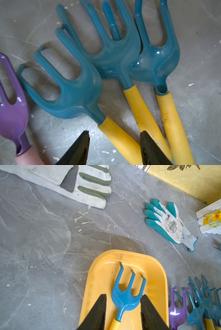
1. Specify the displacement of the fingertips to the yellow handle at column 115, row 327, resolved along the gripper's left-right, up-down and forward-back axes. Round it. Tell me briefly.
Estimate: 0.01 meters left, 0.14 meters down and 0.04 meters forward.
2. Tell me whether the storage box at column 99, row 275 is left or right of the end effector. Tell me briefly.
Left, that's it.
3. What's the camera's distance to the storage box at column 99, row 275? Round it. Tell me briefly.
0.22 meters, roughly.
